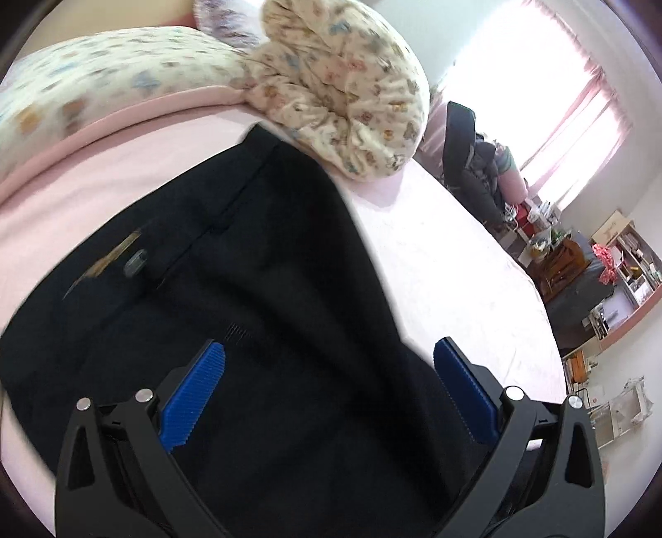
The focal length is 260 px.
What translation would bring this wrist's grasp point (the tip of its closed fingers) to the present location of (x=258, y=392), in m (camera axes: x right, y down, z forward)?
(-0.052, 0.055, 0.036)

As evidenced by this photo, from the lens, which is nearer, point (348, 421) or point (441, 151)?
point (348, 421)

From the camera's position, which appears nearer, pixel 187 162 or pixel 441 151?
pixel 187 162

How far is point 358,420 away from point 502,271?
0.902 metres

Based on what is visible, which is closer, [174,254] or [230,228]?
[174,254]

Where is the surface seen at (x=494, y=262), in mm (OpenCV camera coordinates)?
(618, -31, 815)

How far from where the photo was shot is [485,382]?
0.233 feet

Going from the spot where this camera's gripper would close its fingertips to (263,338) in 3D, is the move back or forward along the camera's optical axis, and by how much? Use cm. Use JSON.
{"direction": "forward", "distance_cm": 6.3}

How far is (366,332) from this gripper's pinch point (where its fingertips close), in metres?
0.093

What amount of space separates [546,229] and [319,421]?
239.6 centimetres

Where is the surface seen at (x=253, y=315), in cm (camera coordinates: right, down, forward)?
(-6.3, 3.7, 19.9)

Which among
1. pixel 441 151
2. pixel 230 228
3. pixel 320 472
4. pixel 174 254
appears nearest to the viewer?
pixel 320 472

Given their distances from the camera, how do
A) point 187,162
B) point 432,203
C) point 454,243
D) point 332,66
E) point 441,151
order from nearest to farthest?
point 187,162
point 332,66
point 454,243
point 432,203
point 441,151

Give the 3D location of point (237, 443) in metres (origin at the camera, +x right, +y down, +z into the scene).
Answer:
(-0.063, 0.117, 0.135)

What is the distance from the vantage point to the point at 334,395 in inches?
7.54

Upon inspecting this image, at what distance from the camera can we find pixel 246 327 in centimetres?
19.1

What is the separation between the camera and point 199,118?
1.143ft

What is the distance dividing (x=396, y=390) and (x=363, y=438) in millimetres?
52

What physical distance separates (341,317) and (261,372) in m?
0.085

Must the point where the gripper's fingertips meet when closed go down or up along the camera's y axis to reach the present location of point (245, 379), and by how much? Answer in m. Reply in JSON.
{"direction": "down", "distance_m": 0.045}

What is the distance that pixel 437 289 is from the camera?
1.465ft

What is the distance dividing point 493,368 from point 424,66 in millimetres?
2280

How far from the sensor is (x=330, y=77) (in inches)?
16.51

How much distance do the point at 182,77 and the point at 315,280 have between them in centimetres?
37.7

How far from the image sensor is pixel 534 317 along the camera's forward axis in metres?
0.792

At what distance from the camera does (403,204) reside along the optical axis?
59.8cm

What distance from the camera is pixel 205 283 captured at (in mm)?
193
